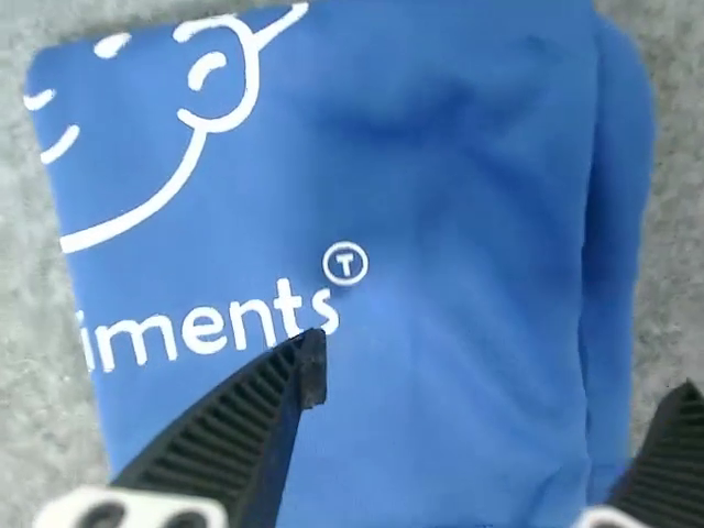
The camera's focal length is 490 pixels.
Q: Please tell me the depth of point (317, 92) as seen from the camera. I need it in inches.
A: About 5.1 in.
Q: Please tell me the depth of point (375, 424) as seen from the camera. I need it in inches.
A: About 5.9 in.
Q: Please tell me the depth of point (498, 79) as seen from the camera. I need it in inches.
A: About 4.9 in.
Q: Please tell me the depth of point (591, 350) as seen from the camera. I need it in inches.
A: About 5.7 in.
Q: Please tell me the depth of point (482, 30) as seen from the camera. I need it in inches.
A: About 4.9 in.
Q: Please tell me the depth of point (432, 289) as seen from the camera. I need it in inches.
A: About 5.5 in.
